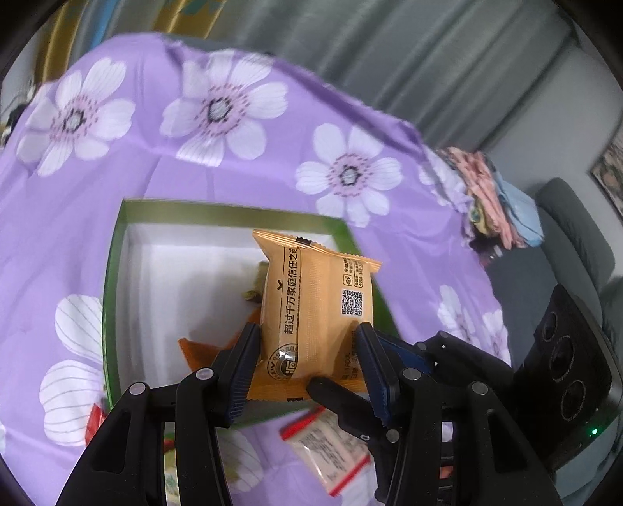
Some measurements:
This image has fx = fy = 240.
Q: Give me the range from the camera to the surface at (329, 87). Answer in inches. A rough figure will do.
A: About 13 in
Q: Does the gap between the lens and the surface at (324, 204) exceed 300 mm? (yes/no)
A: Yes
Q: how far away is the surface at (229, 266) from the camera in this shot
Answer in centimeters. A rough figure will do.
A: About 27 cm
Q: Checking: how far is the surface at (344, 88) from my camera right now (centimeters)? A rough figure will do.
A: About 72 cm
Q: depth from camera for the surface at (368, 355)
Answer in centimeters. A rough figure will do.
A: About 9 cm
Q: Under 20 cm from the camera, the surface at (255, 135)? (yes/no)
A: No
